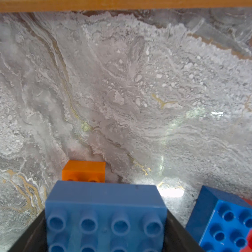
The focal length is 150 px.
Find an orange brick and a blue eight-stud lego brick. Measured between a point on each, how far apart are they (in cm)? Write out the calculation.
Orange brick: at (83, 170), depth ~ 11.0 cm
Blue eight-stud lego brick: at (103, 199), depth ~ 7.9 cm
Offset in the image plane ~ 1.6 cm
Depth offset = 11.0 - 7.9 = 3.1 cm
Distance = sqrt(offset in the image plane**2 + depth offset**2) = sqrt(1.6**2 + 3.1**2) = 3.5 cm
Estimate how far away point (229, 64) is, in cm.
11.2
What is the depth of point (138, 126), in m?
0.121
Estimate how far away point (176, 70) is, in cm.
11.4
